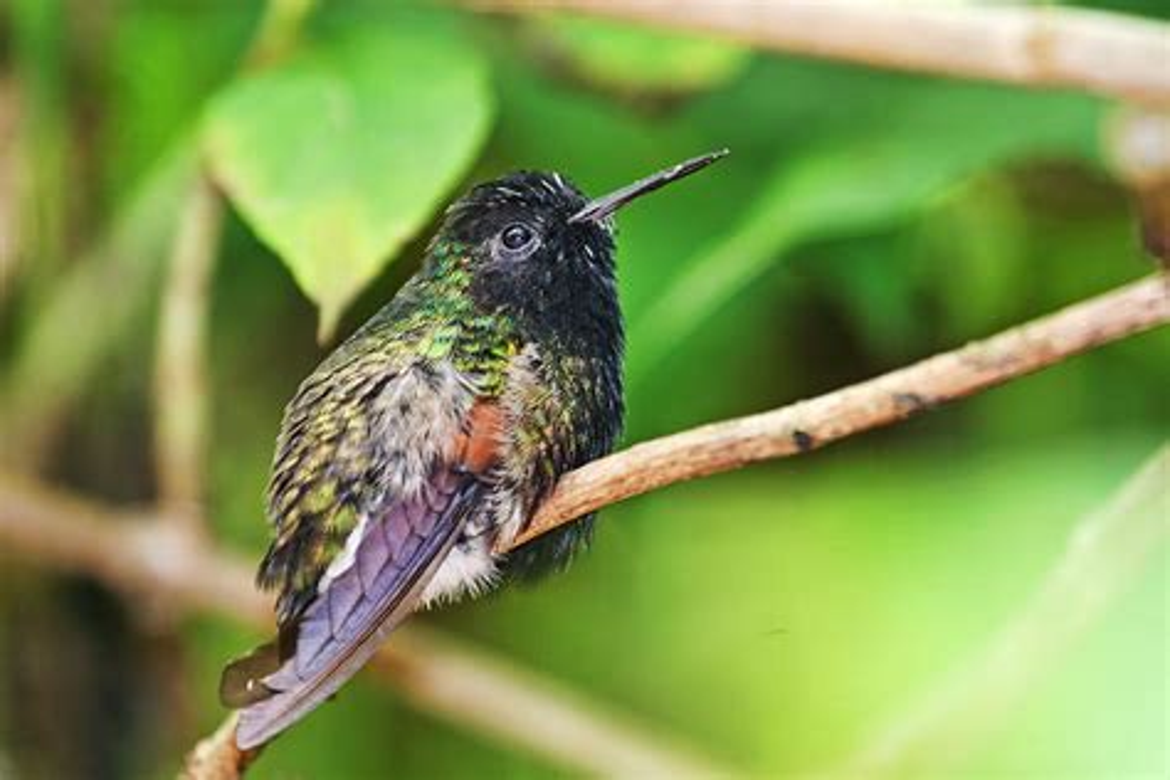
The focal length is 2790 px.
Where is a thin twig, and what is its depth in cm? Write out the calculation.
Position in the image: (186, 359)
Endpoints: (176, 519), (201, 178)
Size in the image = √((201 − 176)² + (519 − 178)²) = 342 px
Real size ≈ 4.7 cm
Distance from the camera = focal length × real size ÷ size in the image = 2790 × 4.7 ÷ 342 = 38.3 cm
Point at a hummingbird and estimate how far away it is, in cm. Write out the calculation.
Position in the image: (443, 438)
Endpoints: (240, 744), (719, 151)
Size in the image = √((719 − 240)² + (744 − 151)²) = 762 px
Real size ≈ 7.8 cm
Distance from the camera = focal length × real size ÷ size in the image = 2790 × 7.8 ÷ 762 = 28.6 cm
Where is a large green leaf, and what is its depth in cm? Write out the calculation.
Position in the image: (349, 151)
Endpoints: (260, 235), (465, 43)
Size in the image = √((465 − 260)² + (235 − 43)²) = 281 px
Real size ≈ 3.4 cm
Distance from the camera = focal length × real size ÷ size in the image = 2790 × 3.4 ÷ 281 = 33.8 cm
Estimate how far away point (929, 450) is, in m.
0.445
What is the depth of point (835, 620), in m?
0.389
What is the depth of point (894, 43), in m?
0.362
